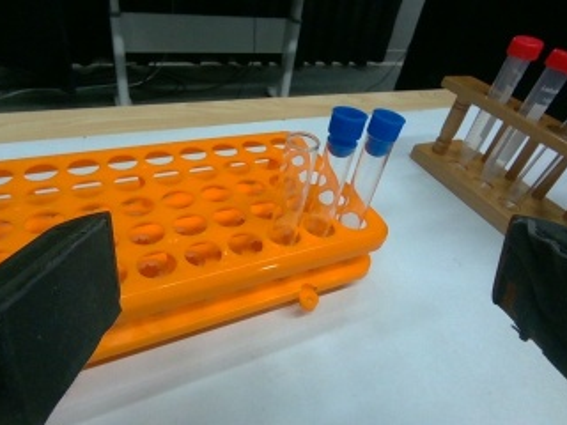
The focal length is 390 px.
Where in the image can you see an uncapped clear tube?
[296,177]

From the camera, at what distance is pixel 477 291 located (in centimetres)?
26.8

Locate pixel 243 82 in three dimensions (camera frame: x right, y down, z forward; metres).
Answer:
(-0.217, -0.702, 2.067)

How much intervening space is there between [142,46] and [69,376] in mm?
1714

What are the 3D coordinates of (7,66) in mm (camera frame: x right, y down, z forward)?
(-1126, -598, 1518)

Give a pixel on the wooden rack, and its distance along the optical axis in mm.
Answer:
(459, 167), 371 mm

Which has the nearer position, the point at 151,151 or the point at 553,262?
the point at 553,262

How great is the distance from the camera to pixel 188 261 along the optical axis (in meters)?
0.19

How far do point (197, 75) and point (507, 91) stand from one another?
194.4 cm

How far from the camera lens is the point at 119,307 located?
8.5cm

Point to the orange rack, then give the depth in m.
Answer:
[69, 193], 0.205 m

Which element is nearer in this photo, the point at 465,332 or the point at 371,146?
the point at 371,146

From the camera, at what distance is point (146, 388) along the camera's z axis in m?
0.18

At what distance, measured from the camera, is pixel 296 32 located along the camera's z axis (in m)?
1.70

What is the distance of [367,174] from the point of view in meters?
0.20

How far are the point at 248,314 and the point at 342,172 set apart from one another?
0.321 feet

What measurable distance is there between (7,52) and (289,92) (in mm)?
1261

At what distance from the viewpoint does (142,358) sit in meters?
0.19

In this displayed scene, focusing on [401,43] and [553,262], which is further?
[401,43]

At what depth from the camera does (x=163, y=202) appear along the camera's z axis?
213 mm
